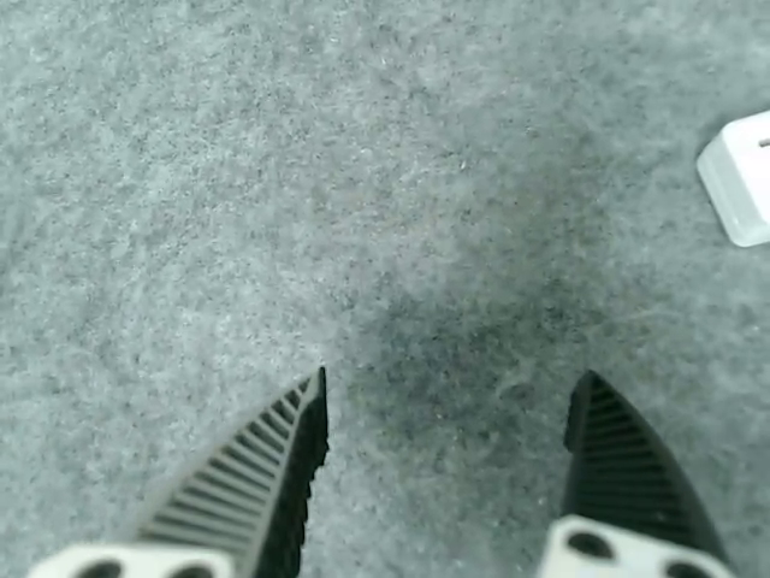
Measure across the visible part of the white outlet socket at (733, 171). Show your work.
True span ≈ 2.7 cm
Edge pixels: (733, 121), (733, 242)
Span in the image = 242 − 121 = 121 px
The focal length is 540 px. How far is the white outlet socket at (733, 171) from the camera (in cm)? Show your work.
Distance from the camera = focal length × true span ÷ span in the image = 540 × 2.7 ÷ 121 = 12.0 cm
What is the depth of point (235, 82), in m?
0.151
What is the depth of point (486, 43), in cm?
14.1
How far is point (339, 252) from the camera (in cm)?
14.1
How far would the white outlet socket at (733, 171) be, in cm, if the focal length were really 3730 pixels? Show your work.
Distance from the camera = focal length × true span ÷ span in the image = 3730 × 2.7 ÷ 121 = 83.2 cm
